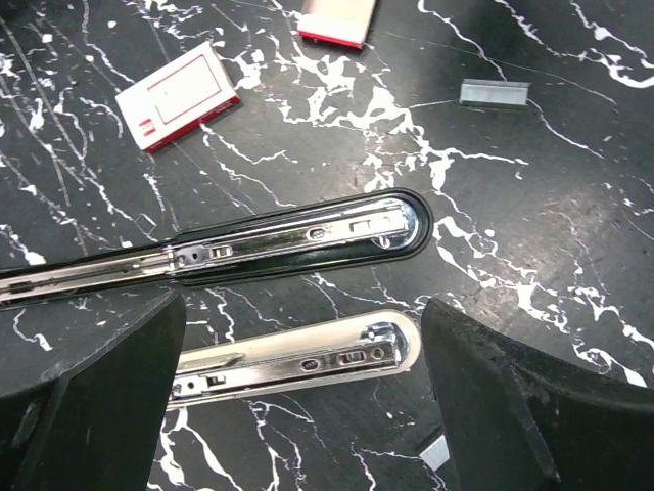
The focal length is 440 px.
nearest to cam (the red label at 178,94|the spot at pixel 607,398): The spot at pixel 607,398.
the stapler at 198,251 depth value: 24.7 centimetres.
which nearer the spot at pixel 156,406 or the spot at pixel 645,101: The spot at pixel 156,406.
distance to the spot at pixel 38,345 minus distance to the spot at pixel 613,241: 4.3 centimetres.
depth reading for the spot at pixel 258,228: 24.0 centimetres.
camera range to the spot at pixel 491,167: 25.4 centimetres.
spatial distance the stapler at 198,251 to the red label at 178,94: 9.9 centimetres.
